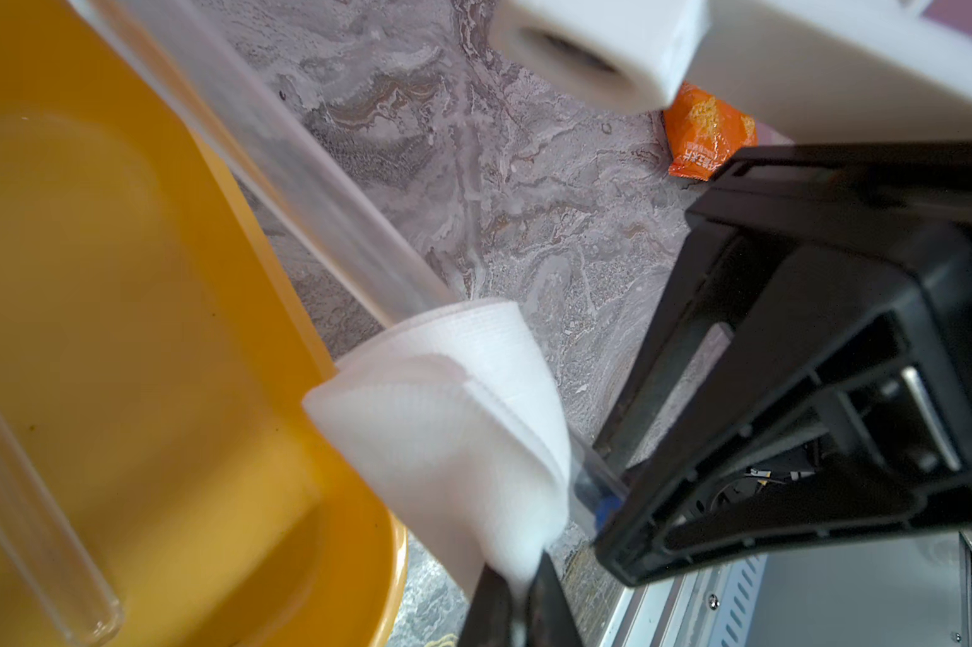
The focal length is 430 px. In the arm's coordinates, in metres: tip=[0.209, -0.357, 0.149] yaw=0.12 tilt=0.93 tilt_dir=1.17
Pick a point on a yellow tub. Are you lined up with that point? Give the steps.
Yellow tub: pixel (105, 288)
Where the gripper would land if lowered vertically: (410, 534)
Offset right in the picture ~ -0.109 m
Offset up in the picture ~ 0.086 m
Picture right, in the arm's axes = (cos(yaw), sin(yaw)) = (cos(0.12), sin(0.12)) = (0.993, 0.120)
Picture up, in the arm's axes = (-sin(yaw), cos(yaw)) = (-0.120, 0.993)
Move = offset right * picture right + offset up * picture up = -0.109 * (0.993, 0.120) + 0.086 * (-0.120, 0.993) = (-0.119, 0.072) m
Target = tip + move = (0.209, -0.357) + (-0.119, 0.072) = (0.090, -0.285) m
Length of the move = sqrt((-0.119)**2 + 0.072**2) = 0.139 m
Lined up (within 0.02 m)? 0.139 >= 0.02, so no
